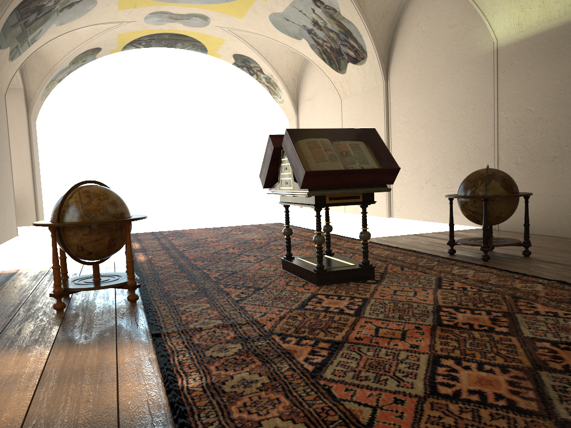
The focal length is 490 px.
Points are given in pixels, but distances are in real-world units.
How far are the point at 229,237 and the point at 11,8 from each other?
751 cm

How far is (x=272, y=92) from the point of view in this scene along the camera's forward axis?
23568mm

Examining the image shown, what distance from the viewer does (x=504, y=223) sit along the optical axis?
1105cm

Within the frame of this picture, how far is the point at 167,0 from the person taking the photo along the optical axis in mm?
16501

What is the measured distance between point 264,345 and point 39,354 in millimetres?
1854

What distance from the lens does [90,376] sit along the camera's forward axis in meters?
3.54

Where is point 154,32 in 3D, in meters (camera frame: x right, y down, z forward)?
(-5.25, -7.68, 19.83)

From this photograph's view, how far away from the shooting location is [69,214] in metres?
5.48

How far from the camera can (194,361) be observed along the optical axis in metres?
3.67

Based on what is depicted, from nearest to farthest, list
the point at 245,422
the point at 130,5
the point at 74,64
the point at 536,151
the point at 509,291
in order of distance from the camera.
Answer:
the point at 245,422 < the point at 509,291 < the point at 536,151 < the point at 130,5 < the point at 74,64

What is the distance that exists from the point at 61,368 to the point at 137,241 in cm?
835

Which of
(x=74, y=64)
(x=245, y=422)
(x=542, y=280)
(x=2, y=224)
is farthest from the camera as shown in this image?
(x=74, y=64)

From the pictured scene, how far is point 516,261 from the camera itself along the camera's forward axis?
730 centimetres

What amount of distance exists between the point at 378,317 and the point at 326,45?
14.1 meters

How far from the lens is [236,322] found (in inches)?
181

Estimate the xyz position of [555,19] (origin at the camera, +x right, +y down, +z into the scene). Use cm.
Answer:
(516, -390, 945)

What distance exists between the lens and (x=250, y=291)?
5933mm

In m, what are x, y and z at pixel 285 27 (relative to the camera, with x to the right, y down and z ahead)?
(-0.01, -6.87, 17.29)

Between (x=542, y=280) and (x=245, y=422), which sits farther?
(x=542, y=280)

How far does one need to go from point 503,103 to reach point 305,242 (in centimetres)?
533

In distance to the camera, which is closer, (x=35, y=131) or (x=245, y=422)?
(x=245, y=422)

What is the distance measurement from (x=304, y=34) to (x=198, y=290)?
13266mm

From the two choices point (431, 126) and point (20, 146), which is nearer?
point (431, 126)
